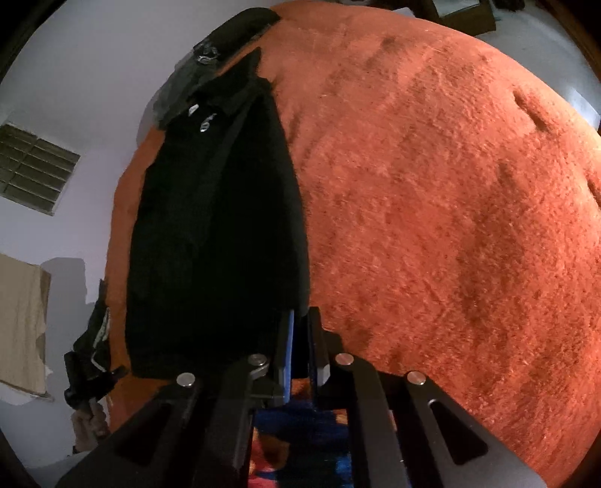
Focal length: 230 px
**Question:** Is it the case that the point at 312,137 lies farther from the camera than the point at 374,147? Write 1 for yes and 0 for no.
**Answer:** 1

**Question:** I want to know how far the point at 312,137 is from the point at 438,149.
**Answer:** The straight-line distance between the point at 312,137 and the point at 438,149 is 131 millimeters.

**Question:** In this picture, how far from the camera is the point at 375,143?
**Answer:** The depth of the point at 375,143 is 180 millimeters.

